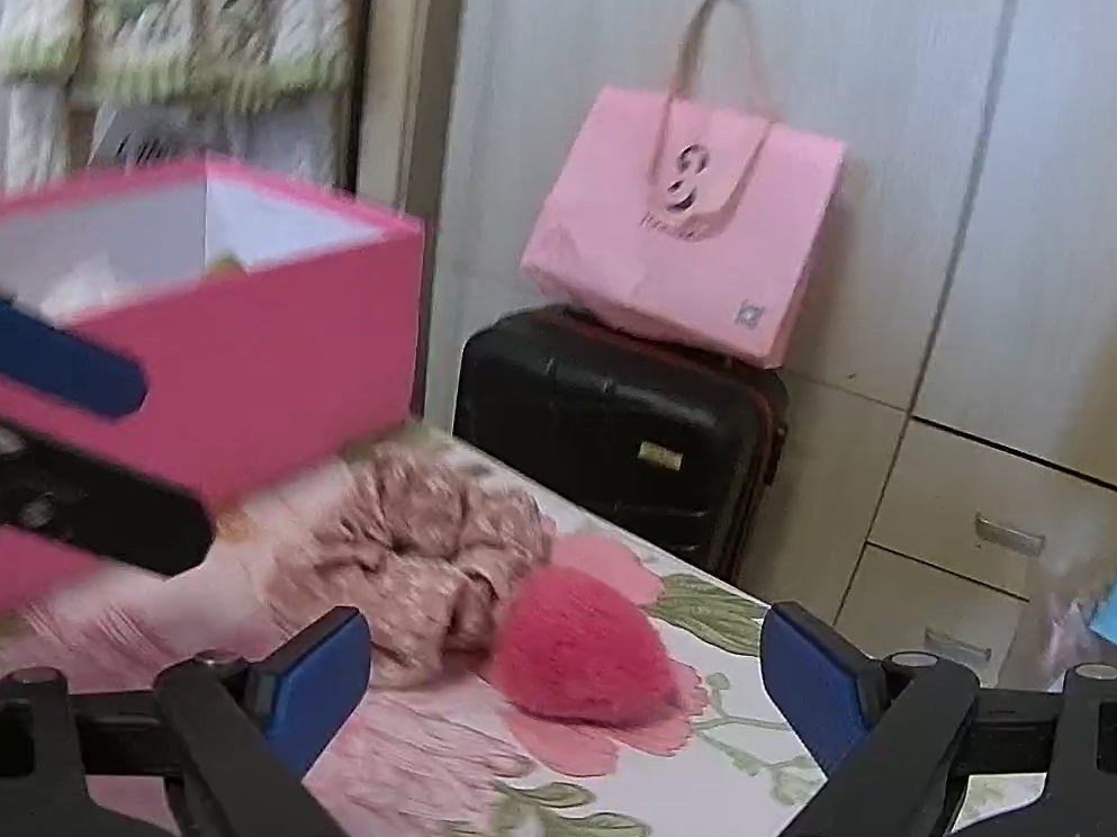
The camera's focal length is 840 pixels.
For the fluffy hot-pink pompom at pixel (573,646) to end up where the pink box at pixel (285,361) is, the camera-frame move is 5.0in left, 4.1in up and 3.2in forward.
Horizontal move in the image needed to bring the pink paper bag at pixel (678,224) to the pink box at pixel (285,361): left.
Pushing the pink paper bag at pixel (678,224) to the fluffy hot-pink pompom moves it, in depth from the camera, closer
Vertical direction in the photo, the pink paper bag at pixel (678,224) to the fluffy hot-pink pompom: down.
